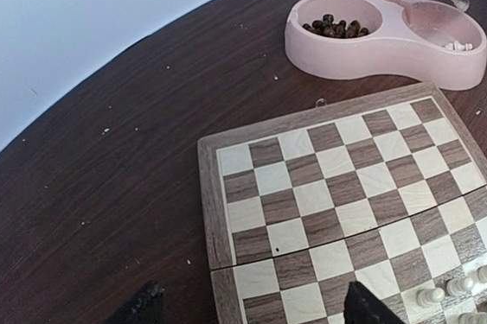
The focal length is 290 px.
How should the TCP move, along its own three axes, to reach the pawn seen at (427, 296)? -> right: 130 millimetres / down: 86 millimetres / forward: 49 millimetres
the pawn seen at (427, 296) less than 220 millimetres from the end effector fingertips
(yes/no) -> yes
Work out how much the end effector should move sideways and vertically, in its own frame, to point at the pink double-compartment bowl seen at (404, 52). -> right: 188 millimetres / up: 65 millimetres
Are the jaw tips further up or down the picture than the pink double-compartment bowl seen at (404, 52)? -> down
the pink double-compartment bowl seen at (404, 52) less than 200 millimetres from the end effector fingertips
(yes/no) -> no
